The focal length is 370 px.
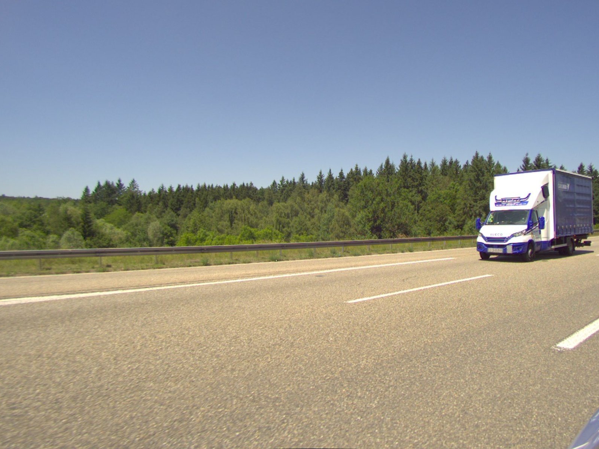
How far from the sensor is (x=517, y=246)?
47.2ft

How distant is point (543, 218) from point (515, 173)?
306cm

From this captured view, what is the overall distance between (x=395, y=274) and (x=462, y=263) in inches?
173

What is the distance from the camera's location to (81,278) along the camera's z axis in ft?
36.6

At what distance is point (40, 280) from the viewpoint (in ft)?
35.9

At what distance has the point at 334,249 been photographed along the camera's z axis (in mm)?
19852

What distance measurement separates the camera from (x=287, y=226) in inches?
3109

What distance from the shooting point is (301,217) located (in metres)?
76.6

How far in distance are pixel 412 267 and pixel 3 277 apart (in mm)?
13319

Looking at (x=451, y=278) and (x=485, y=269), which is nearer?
(x=451, y=278)

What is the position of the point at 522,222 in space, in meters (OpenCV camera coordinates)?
(9.16, -0.08, 14.89)

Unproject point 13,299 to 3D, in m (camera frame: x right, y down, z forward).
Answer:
(-5.44, 1.38, 7.35)

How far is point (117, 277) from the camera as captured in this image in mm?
10937

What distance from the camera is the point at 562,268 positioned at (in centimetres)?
1191

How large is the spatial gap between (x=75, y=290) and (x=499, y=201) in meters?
16.2

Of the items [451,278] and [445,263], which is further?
[445,263]

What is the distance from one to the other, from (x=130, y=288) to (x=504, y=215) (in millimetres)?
15684

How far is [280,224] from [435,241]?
174ft

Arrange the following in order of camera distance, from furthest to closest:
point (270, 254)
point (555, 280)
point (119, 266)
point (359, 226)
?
point (359, 226) > point (270, 254) > point (119, 266) > point (555, 280)

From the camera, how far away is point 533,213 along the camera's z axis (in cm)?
1494

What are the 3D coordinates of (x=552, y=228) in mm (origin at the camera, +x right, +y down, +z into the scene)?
(10973, 178, 15617)

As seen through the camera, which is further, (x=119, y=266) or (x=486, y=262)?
(x=119, y=266)

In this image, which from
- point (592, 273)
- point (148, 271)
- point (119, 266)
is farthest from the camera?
point (119, 266)
